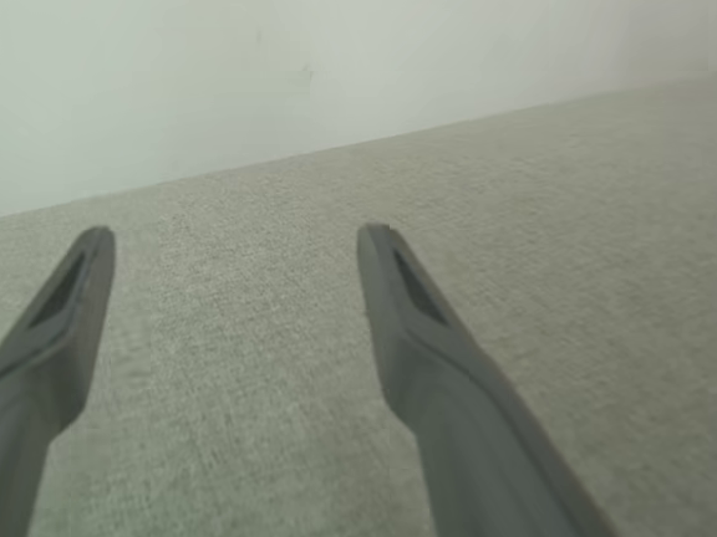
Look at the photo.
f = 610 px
In this picture, how far from the camera is the point at 568,49? (in millimeters)
The distance between the lens and the point at 568,49 is 617 mm.

Depth of the point at 705,37 from the viewer? (in millimeters)
The camera is separated from the point at 705,37 by 703 mm.

Looking at this photo, what's the depth of the point at 289,4? (in millimeters)
The camera sees the point at 289,4 at a depth of 454 mm.

distance camera the point at 52,305
(in millimeters)
The distance from the camera to the point at 52,305 comes out to 84 mm.

Checking: how far is the point at 40,39 from my camera right now? (in millimeters)
The camera is separated from the point at 40,39 by 372 mm.

Estimate the distance that separates the point at 443,8 and the point at 52,305. (in millimeters)
The distance from the point at 443,8 to the point at 52,305 is 510 mm.

